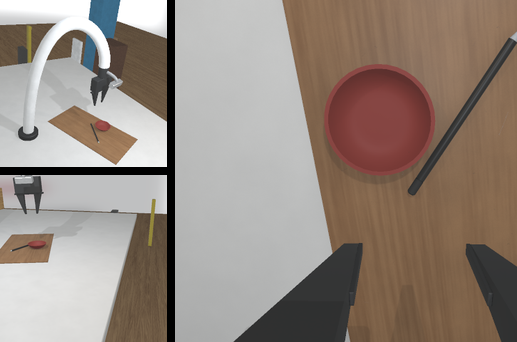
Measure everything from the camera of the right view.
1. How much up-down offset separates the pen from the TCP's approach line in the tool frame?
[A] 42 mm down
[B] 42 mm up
[B]
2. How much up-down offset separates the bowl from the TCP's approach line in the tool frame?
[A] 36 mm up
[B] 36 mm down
[A]
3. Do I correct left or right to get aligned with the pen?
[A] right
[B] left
[A]
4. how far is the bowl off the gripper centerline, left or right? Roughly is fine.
18 mm to the left.
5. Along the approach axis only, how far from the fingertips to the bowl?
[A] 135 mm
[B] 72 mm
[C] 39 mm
[A]
